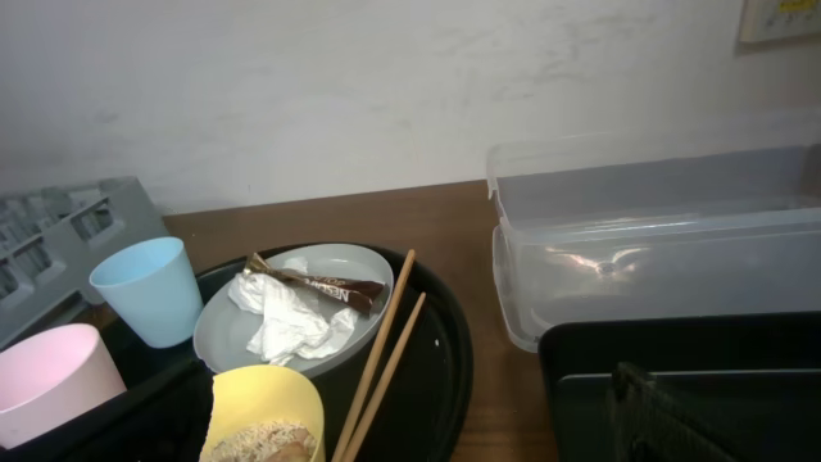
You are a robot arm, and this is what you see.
Ignoring left-right and up-down, how far ahead of the fingers along the approach axis is the pink cup in centimeters? Reply in plain English.
=> In the gripper's forward direction, the gap from the tips to the pink cup measures 11.2 centimeters.
Fingertips to the yellow bowl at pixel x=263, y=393, what's the distance in centimeters? Reply in plain English.
=> From the fingertips, the distance to the yellow bowl comes to 22.2 centimeters.
vertical offset, wrist-cam image, gripper line to the pink cup
Answer in centimeters. Reply in plain English.
=> For the arm to point straight at the pink cup, its up/down shift in the gripper's own frame is 12.1 centimeters down.
How far does the camera sit from the plate at pixel x=228, y=325 in centimeters? Reply in plain English.
=> The distance between the lens and the plate at pixel x=228, y=325 is 40.2 centimeters.
Is the plate at pixel x=228, y=325 to the gripper's left or to its right? Reply in plain English.
=> Relative to my fingers, the plate at pixel x=228, y=325 is on my left.
how far sideways is the pink cup from the tool tip
Answer in centimeters. Reply in plain English.
=> Centering the tool tip on the pink cup calls for a sideways translation of 20.5 centimeters to the left.
